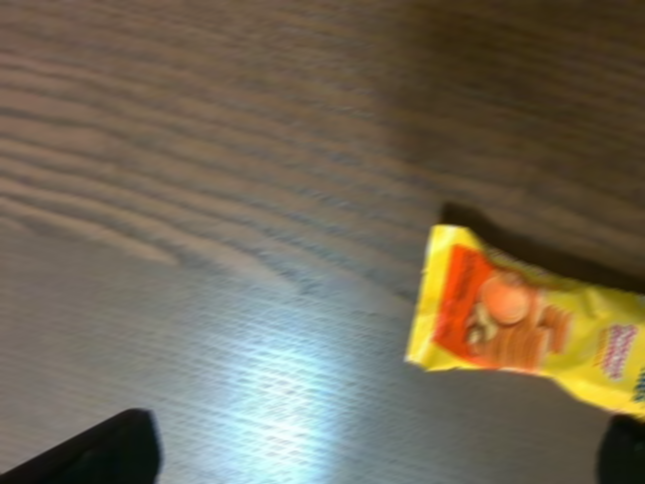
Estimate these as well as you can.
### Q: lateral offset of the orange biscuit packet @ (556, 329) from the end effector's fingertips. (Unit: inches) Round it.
Maybe 3in right.

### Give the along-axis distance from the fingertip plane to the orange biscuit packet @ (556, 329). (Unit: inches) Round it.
It's 4in.

